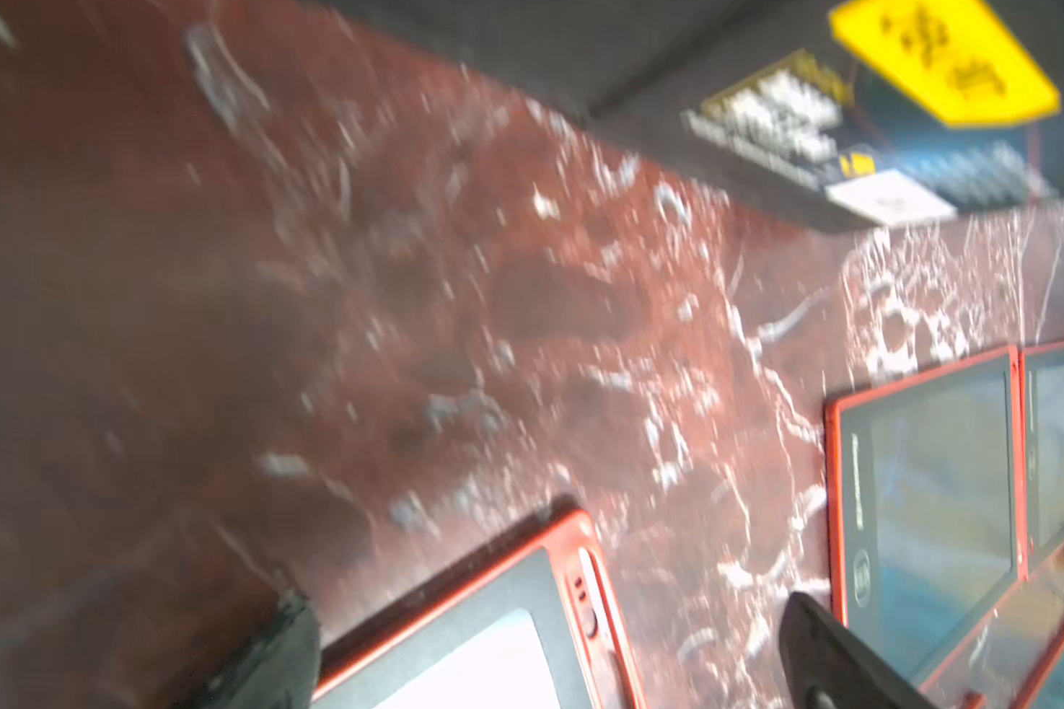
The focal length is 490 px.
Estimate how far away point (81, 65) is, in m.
0.08
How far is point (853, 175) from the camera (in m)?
0.13
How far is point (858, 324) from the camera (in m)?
0.21
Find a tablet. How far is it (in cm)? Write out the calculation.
Pixel: (926, 481)
Edge pixels: (923, 373), (931, 676)
Size in pixels = sqrt((931 - 923)**2 + (676 - 373)**2) = 303 px
Actual size ~ 14.3 cm
Depth = focal length * actual size / size in pixels = 490 * 14.3 / 303 = 23.1 cm
